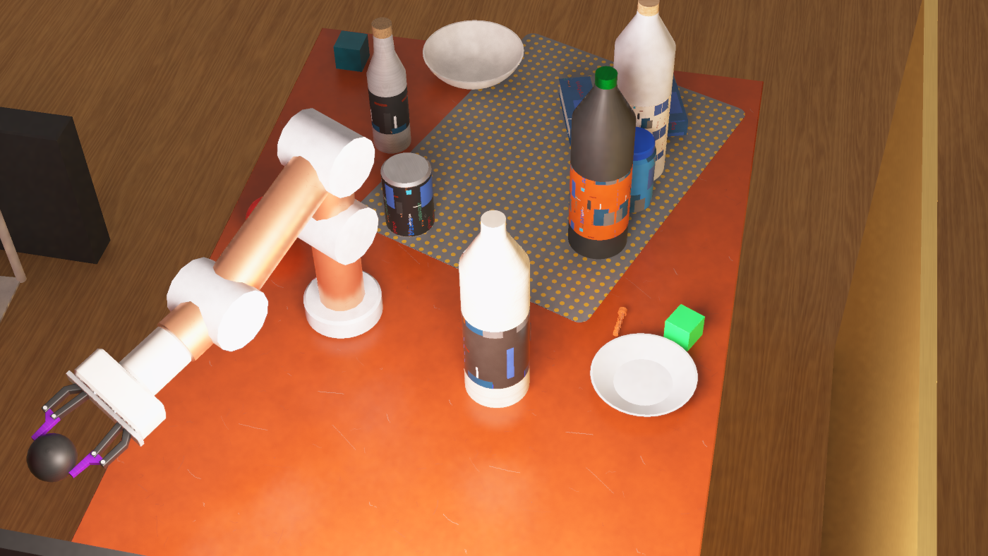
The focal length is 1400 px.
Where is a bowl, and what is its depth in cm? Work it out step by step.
Location: (473, 53)
Edges: (423, 55), (523, 55)
Apparent size = 523 − 423 = 100 px
Physical size ≈ 16.7 cm
Distance = focal length × physical size ÷ apparent size = 1400 × 16.7 ÷ 100 = 233.8 cm
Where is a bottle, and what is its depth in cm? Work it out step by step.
Location: (495, 315)
Edges: (461, 309), (529, 309)
Apparent size = 529 − 461 = 68 px
Physical size ≈ 8.6 cm
Distance = focal length × physical size ÷ apparent size = 1400 × 8.6 ÷ 68 = 177.1 cm
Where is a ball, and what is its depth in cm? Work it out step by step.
Location: (51, 457)
Edges: (27, 457), (77, 457)
Apparent size = 77 − 27 = 50 px
Physical size ≈ 5.5 cm
Distance = focal length × physical size ÷ apparent size = 1400 × 5.5 ÷ 50 = 154.0 cm
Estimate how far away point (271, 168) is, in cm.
219.9
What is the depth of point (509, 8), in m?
3.570
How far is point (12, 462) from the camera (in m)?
2.625
